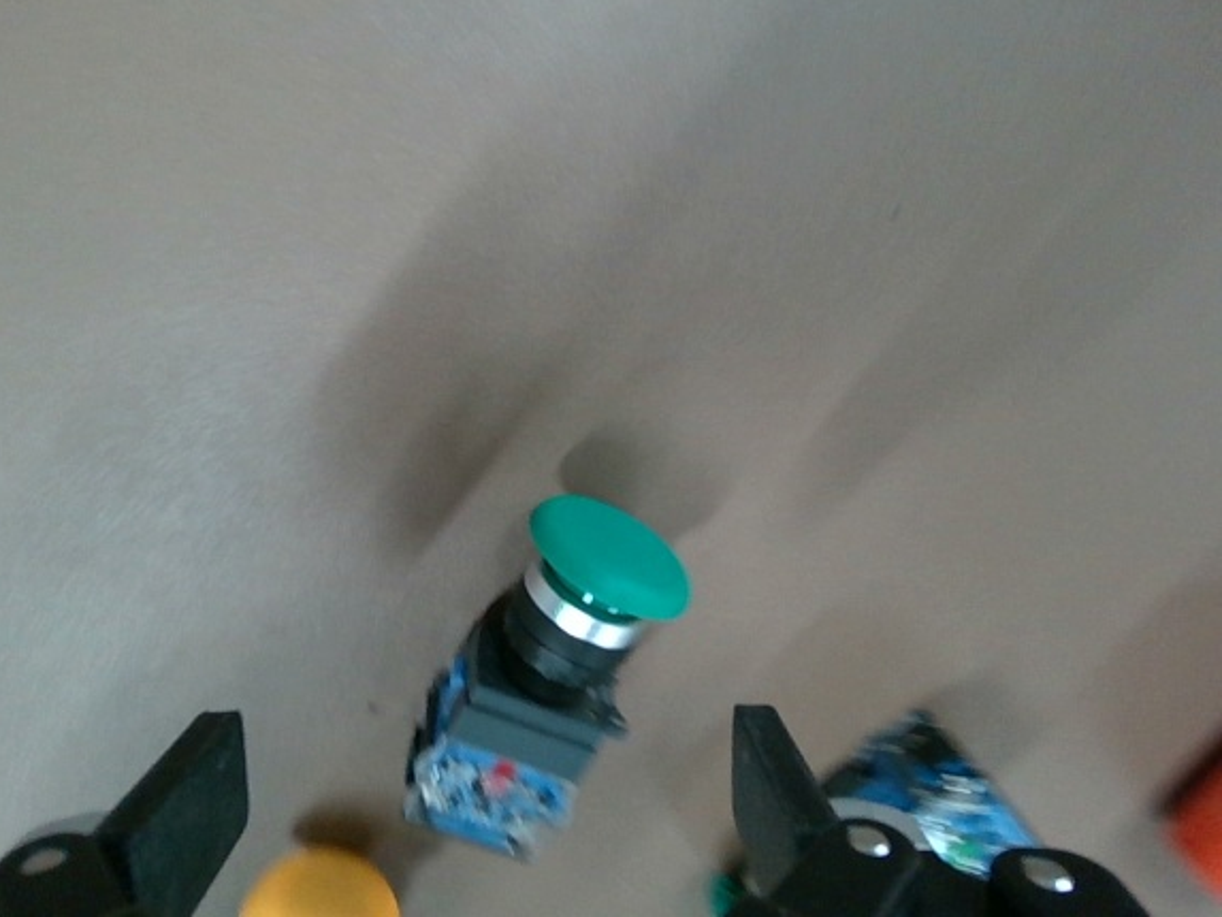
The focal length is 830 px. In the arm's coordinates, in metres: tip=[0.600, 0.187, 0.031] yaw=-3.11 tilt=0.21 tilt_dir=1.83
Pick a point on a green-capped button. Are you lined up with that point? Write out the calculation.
Green-capped button: at (551, 685)
Going straight down, the gripper lands at: (494, 677)
Error right in the picture ≈ 0.012 m
Error up in the picture ≈ -0.002 m
Picture right, in the arm's axes = (cos(yaw), sin(yaw)) = (cos(-3.11), sin(-3.11)) = (-1.000, -0.032)
Picture up, in the arm's axes = (-sin(yaw), cos(yaw)) = (0.032, -1.000)
Move = error right · picture right + error up · picture up = 0.012 · (-1.000, -0.032) + (-0.002) · (0.032, -1.000) = (-0.012, 0.002) m
Goal = tip + move = (0.600, 0.187) + (-0.012, 0.002) = (0.588, 0.189) m
Length of the move = √((-0.012)² + 0.002²) = 0.012 m
Lined up (within 0.02 m)? 0.012 < 0.02, so yes
